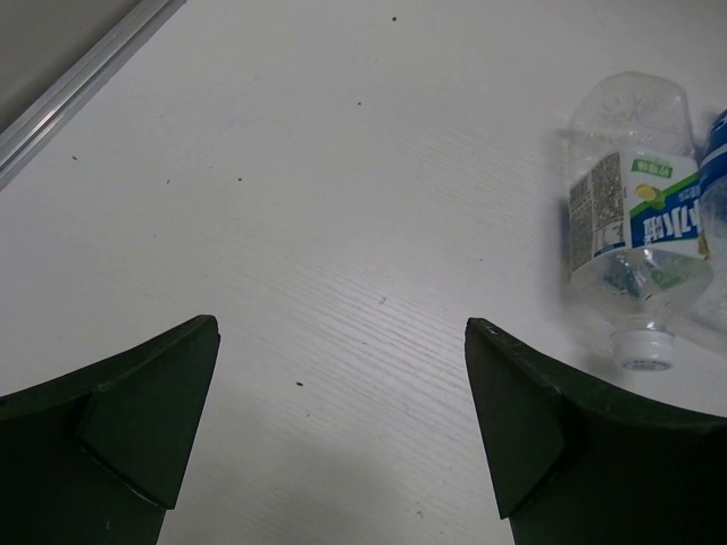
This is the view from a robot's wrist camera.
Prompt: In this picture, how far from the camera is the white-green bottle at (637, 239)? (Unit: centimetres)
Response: 24.7cm

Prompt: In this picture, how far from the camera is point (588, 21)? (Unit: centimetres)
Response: 40.7cm

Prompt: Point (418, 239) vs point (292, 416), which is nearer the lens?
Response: point (292, 416)

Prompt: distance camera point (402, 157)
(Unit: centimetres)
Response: 32.9cm

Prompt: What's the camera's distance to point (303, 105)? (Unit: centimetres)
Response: 34.0cm

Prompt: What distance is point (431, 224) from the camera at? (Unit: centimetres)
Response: 31.0cm

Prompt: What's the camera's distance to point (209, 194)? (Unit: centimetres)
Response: 30.4cm

